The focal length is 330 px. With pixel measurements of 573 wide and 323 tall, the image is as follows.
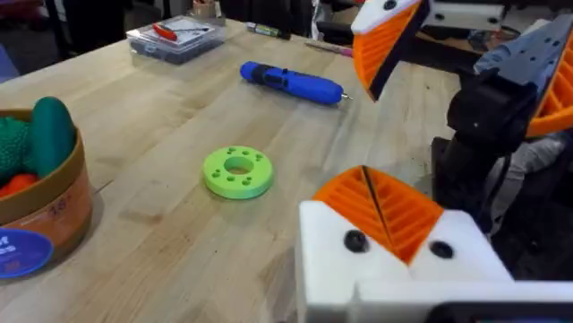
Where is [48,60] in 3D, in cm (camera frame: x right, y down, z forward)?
(-169.0, -74.7, 234.0)

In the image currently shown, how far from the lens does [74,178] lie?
0.276 m

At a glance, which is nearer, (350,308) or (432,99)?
(350,308)

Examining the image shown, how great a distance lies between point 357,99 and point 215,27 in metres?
0.386

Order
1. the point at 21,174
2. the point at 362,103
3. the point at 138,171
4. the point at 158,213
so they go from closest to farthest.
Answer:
the point at 21,174, the point at 158,213, the point at 138,171, the point at 362,103

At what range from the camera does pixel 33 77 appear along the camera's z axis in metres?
0.565

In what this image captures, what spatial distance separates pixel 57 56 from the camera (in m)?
2.395

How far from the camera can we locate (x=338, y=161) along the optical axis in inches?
18.95

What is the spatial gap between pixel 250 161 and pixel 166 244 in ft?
0.489

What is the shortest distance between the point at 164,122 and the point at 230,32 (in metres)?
0.480

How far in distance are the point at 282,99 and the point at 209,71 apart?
0.175 m

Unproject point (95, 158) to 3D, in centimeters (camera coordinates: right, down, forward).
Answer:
(-24.3, -0.8, 42.0)

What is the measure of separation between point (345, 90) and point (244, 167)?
1.153 ft

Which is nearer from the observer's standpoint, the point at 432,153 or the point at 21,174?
the point at 21,174

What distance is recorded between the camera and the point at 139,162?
1.387 feet

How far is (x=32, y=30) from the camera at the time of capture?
2754mm

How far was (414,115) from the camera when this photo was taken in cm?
63.3

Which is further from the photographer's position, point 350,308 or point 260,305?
point 260,305

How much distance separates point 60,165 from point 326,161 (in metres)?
0.326

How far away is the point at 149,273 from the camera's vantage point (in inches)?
11.95

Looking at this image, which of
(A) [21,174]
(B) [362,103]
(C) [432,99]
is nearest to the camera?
(A) [21,174]

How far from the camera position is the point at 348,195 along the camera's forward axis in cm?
13.5

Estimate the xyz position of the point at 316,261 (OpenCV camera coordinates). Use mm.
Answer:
(10, 30, 103)
